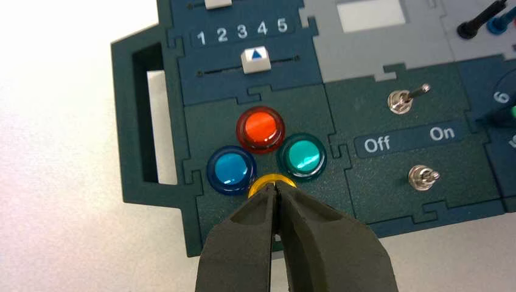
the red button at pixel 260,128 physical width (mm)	32
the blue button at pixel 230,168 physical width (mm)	30
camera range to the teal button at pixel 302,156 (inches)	7
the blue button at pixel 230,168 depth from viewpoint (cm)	17
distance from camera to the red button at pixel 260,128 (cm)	17
